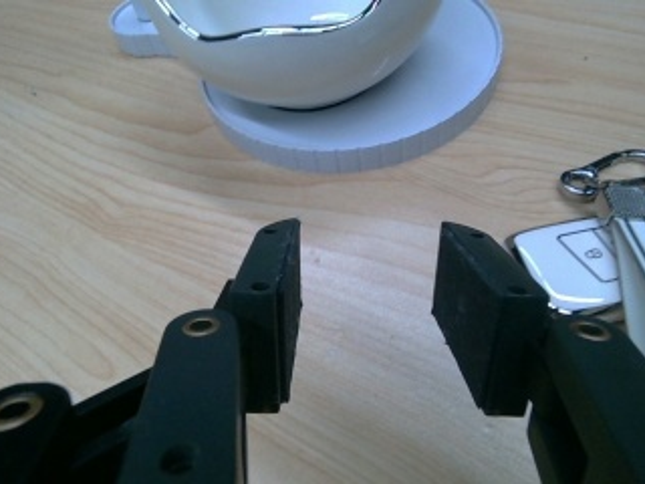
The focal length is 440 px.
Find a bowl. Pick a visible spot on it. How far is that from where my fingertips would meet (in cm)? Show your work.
Where the fingertips would meet: at (368, 267), depth ~ 11.2 cm
Bowl: at (295, 55), depth ~ 16.3 cm
Ahead = object depth - fingertip depth = 16.3 - 11.2 = 5.1 cm
Right of the fingertips ~ -2.3 cm
Down from the fingertips ~ -7.6 cm
Straight-line distance = sqrt(ahead**2 + right**2 + down**2) = sqrt(5.1**2 + (-2.3)**2 + (-7.6)**2) = 9.4 cm
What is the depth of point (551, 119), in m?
0.213
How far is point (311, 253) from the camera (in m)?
0.189
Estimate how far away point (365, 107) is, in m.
0.214
